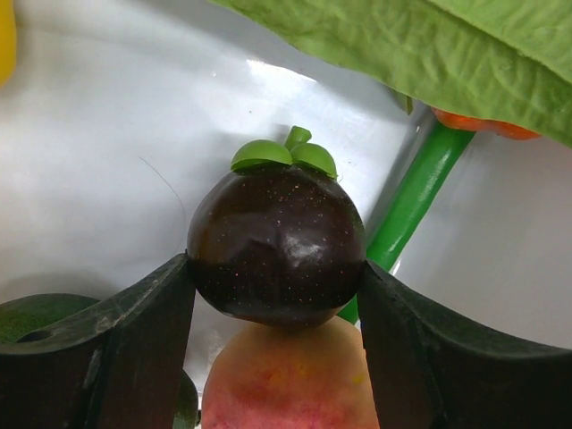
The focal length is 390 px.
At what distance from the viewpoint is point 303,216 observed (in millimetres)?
120

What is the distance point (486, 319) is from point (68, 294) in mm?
172

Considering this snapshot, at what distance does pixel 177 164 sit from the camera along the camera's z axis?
163mm

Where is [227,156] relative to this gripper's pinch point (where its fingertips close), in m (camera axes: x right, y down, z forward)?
(-0.021, -0.045, 0.016)

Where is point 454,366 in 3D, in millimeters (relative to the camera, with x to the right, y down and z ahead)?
(28, 25, 63)

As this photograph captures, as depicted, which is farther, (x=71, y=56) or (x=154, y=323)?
(x=71, y=56)

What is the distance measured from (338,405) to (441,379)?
0.067 meters

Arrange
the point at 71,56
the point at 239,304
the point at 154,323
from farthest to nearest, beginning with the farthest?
the point at 71,56
the point at 239,304
the point at 154,323

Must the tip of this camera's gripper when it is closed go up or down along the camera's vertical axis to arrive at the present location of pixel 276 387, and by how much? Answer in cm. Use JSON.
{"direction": "down", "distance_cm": 3.8}

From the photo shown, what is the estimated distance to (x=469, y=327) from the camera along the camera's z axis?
8.1cm

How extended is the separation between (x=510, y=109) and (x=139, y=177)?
0.137 meters

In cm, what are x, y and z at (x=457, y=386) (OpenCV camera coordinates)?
(2.8, 2.8, 6.2)

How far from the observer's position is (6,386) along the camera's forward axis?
0.049 m

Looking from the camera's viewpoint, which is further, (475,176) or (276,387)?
(475,176)

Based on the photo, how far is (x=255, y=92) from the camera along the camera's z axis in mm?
159

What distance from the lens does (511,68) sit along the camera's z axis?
0.107 meters

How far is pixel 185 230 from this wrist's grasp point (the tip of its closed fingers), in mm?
49

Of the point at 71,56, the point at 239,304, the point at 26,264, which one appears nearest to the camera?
the point at 239,304

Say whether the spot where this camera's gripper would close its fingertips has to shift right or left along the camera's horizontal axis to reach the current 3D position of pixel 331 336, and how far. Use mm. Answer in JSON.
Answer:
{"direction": "right", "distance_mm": 21}

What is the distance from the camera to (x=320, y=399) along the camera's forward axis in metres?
0.126

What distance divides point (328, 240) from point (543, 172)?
0.094 meters

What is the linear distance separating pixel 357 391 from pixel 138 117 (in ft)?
0.432

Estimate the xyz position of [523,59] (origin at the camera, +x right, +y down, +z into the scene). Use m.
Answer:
(0.064, -0.042, 0.105)

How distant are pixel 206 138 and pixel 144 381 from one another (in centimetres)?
10.0

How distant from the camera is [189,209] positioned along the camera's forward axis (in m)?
0.170

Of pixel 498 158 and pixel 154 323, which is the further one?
pixel 498 158

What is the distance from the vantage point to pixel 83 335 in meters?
0.075
